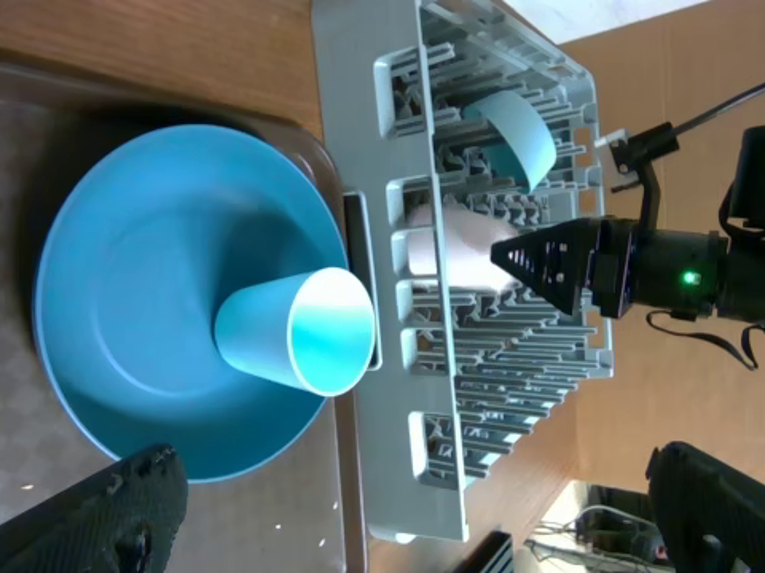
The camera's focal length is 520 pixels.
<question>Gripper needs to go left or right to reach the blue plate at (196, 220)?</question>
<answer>Left.</answer>
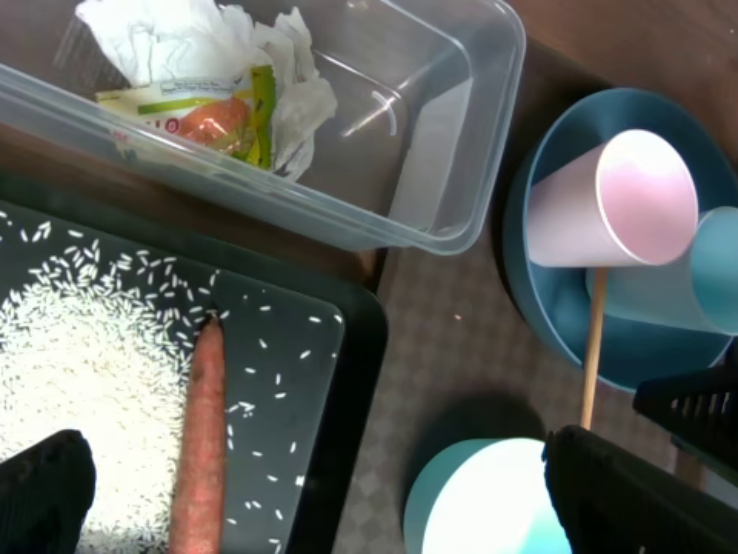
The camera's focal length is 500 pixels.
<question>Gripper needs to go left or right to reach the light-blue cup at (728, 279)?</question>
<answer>Right.</answer>
